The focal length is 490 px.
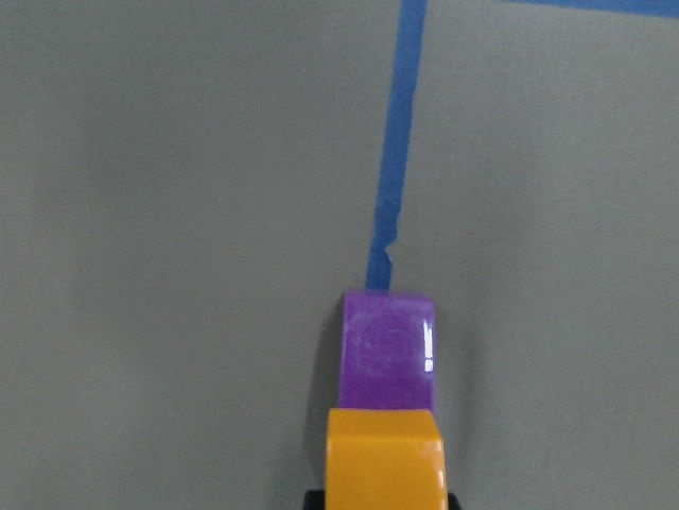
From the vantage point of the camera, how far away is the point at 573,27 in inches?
7.37

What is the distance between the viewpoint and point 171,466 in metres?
0.198

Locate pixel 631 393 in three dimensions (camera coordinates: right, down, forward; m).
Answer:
(0.113, 0.054, 0.190)

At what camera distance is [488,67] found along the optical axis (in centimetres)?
18.9

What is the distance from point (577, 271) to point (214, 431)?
0.513 feet

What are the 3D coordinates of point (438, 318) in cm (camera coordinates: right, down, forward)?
(3.8, 2.5, 19.3)

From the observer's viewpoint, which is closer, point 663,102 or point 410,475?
point 410,475

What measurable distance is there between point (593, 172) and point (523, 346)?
7.2 cm

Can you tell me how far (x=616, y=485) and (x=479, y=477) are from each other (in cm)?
5.4

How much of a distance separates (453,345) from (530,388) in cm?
3.4

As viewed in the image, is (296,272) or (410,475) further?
(296,272)

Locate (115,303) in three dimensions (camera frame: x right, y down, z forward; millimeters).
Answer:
(-91, 20, 197)

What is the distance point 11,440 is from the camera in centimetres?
20.1

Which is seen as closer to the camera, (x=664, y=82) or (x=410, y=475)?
(x=410, y=475)

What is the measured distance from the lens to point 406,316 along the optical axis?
0.169m

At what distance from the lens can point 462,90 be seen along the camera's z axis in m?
0.190

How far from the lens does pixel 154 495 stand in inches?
7.82

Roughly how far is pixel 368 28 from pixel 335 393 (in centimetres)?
14.4

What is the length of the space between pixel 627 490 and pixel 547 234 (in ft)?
0.345

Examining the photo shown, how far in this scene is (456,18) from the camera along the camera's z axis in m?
0.189

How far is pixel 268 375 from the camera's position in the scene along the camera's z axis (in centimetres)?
19.6
